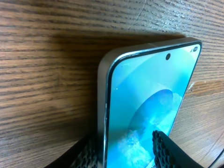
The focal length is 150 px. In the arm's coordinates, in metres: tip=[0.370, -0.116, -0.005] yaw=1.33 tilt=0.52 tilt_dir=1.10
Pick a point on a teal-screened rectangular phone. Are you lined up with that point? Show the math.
Teal-screened rectangular phone: pixel (151, 111)
Spot straight below the gripper: (126, 138)
Error right in the picture ≈ 0.017 m
Error up in the picture ≈ 0.016 m
Picture right, in the arm's axes = (cos(yaw), sin(yaw)) = (cos(1.33), sin(1.33)) = (0.238, 0.971)
Picture up, in the arm's axes = (-sin(yaw), cos(yaw)) = (-0.971, 0.238)
Move = error right × picture right + error up × picture up = 0.017 × (0.238, 0.971) + 0.016 × (-0.971, 0.238) = (-0.011, 0.020) m
Goal = tip + move = (0.370, -0.116) + (-0.011, 0.020) = (0.359, -0.096) m
Length of the move = √((-0.011)² + 0.020²) = 0.023 m
Lined up (within 0.02 m)? 0.023 ≥ 0.02, so no
